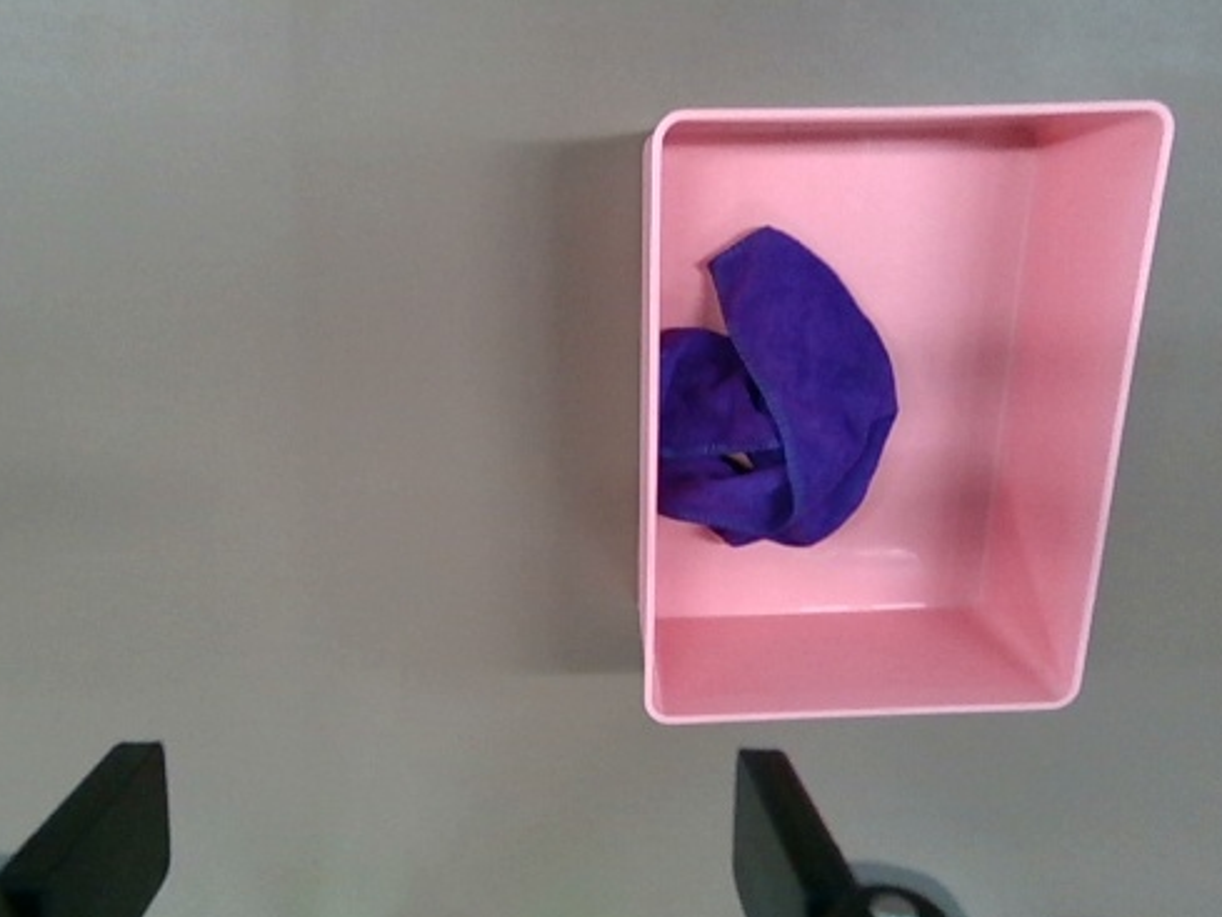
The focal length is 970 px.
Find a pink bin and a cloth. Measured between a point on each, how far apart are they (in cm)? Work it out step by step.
Pink bin: at (1108, 391), depth ≈ 48.9 cm
Cloth: at (785, 396), depth ≈ 52.6 cm
Difference in the image plane ≈ 15.5 cm
Depth difference = 52.6 − 48.9 = 3.7 cm
Distance = √(difference in the image plane² + depth difference²) = √(15.5² + 3.7²) = 15.9 cm
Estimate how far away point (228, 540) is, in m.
0.602
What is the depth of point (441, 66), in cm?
52.3
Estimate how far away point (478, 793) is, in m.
0.662
